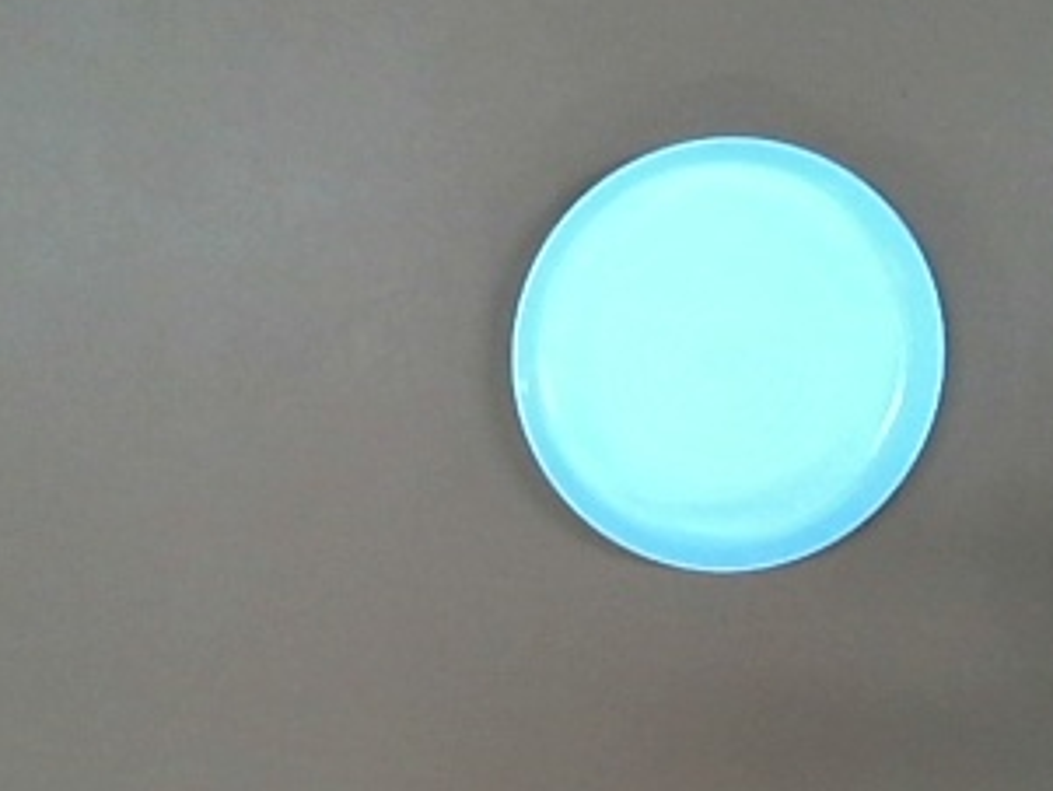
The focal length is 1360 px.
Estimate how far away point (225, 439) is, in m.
0.62
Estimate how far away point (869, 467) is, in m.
0.60
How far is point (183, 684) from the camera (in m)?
0.64
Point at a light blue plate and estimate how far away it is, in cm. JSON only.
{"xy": [729, 320], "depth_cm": 59.4}
